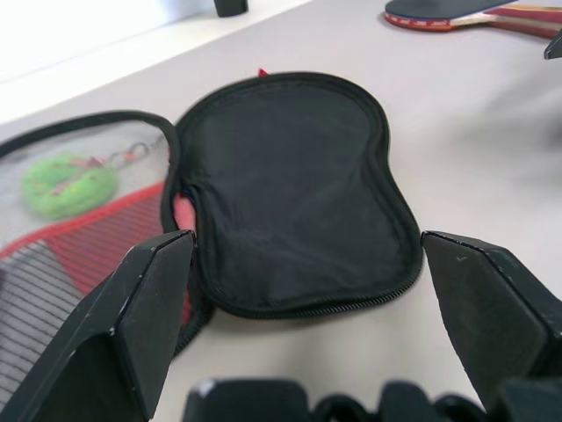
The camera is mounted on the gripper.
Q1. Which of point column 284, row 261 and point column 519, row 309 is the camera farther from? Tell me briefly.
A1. point column 284, row 261

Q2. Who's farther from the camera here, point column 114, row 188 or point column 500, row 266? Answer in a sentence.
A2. Point column 114, row 188 sits farther back.

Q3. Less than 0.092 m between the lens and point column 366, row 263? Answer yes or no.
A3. no

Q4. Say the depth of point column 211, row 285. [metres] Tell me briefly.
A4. Depth: 0.178 m.

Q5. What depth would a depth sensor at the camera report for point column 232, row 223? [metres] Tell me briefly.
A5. Approximately 0.217 m.

